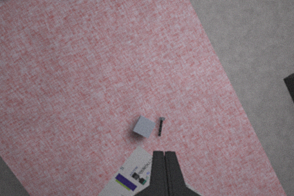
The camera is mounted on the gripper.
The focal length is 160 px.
> Sideways distance, fingertips to the cube at pixel x=144, y=126?
2.4 cm to the left
> Compute the depth of the cube at pixel x=144, y=126 in camera coordinates.
35.9 cm
> Is the bolt at pixel x=160, y=125 inside 50 cm of the manipulator's finger tips?
yes
